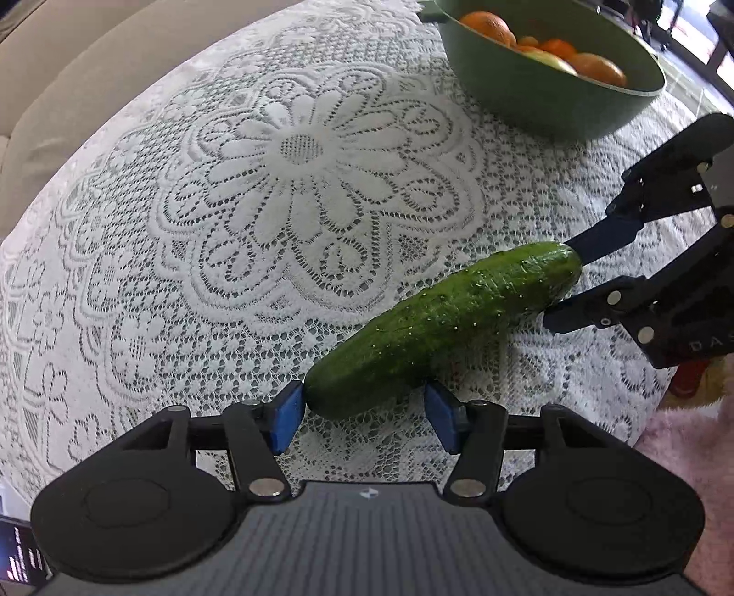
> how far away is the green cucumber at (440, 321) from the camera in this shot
139 millimeters
